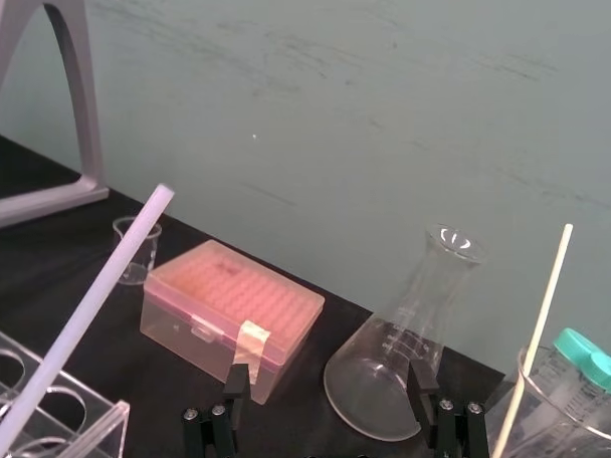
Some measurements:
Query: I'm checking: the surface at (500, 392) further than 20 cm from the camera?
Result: Yes
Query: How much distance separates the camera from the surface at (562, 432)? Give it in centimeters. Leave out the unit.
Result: 22.5
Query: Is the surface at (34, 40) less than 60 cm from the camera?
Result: No
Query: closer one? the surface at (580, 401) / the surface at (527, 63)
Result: surface at (580, 401)
